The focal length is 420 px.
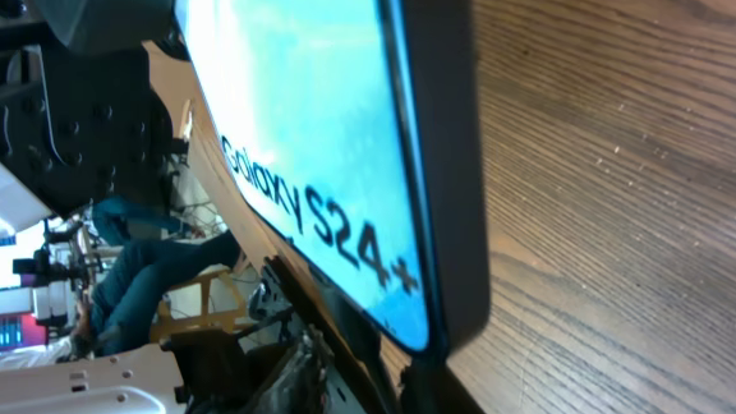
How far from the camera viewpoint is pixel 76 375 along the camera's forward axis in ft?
0.919

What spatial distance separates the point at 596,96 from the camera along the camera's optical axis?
231mm

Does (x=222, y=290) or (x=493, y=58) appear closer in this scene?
(x=493, y=58)

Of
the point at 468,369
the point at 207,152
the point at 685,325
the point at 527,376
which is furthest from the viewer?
the point at 207,152

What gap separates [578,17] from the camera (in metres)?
0.237

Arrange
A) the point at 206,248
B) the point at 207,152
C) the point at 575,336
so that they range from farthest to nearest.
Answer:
1. the point at 206,248
2. the point at 207,152
3. the point at 575,336

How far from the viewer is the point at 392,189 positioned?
39mm

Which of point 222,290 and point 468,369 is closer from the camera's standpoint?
point 468,369

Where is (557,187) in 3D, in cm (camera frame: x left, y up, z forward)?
(-11.6, 1.2, 25.1)

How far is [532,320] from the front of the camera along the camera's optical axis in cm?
26.7

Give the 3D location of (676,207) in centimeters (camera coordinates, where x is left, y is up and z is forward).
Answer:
(-15.5, 0.0, 20.4)

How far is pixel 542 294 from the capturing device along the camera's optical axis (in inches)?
10.27

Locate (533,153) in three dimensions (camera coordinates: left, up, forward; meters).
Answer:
(-0.105, 0.034, 0.261)

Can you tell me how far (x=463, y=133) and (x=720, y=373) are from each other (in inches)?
9.50

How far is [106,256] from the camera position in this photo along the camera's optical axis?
2.787 m

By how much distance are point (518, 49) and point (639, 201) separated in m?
0.120

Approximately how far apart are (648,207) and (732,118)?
0.053 m

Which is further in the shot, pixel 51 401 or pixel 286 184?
pixel 51 401

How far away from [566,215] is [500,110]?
0.083 meters

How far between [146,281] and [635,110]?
195.7 cm

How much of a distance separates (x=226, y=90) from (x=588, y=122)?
225 mm

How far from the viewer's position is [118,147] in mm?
176

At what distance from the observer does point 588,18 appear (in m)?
0.233
